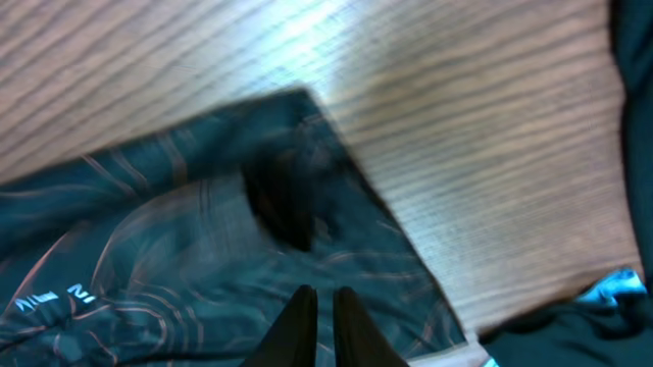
For this image, determine the depth of the spot at pixel <34, 172>.
Answer: 21.4 cm
How far into the scene is the spot at pixel <107, 159>, counting from the camera?
Answer: 20.6 cm
Can you tell how far the spot at pixel <537, 239> is from the camera?
Answer: 20.6 cm
What's the depth of the spot at pixel <183, 187> in this frame?
Answer: 21.1 cm
Camera distance of the spot at pixel <62, 210>?
Answer: 22.5 cm
